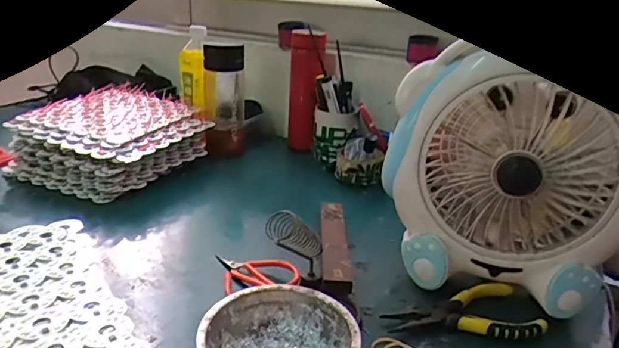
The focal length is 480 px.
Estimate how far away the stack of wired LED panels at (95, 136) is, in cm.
79.8
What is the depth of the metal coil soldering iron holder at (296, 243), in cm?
46.7
